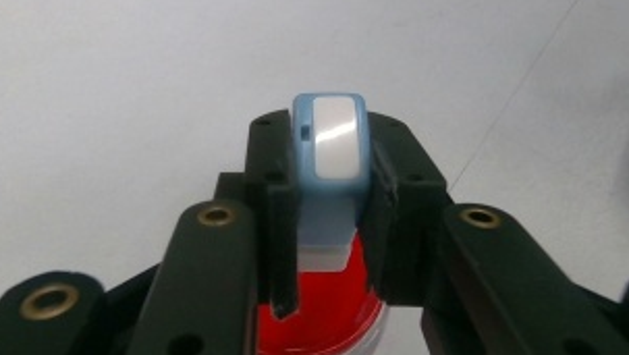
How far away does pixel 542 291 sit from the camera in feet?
0.204

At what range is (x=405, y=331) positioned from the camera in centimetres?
17.4

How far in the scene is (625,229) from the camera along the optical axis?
22.4 centimetres

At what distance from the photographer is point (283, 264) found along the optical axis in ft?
0.283

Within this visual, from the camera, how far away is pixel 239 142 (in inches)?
8.59

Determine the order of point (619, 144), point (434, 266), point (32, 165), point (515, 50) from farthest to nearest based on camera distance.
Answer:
point (515, 50) → point (619, 144) → point (32, 165) → point (434, 266)

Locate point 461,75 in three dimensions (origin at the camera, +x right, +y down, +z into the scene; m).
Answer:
(0.088, -0.061, 0.278)

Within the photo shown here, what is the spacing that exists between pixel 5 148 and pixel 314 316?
15.5cm

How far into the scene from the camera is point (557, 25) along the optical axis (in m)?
0.332

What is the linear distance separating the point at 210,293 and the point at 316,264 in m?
0.062

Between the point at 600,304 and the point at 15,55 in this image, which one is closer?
the point at 600,304

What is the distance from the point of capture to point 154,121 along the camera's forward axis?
0.217 m

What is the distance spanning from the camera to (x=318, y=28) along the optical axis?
285 millimetres

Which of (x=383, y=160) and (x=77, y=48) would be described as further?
(x=77, y=48)

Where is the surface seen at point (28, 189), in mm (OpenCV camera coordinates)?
(-121, 5, 183)

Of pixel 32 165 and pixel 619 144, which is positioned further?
pixel 619 144

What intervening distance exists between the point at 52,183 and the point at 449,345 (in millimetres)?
176

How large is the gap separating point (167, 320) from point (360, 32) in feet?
0.863

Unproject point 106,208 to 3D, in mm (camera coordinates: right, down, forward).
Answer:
(-87, 13, 184)

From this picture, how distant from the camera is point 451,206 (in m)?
0.082

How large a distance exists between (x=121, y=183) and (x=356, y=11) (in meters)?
0.192

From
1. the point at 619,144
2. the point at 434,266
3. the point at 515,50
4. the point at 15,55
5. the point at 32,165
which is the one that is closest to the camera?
the point at 434,266

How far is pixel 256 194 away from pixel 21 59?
21.1 centimetres
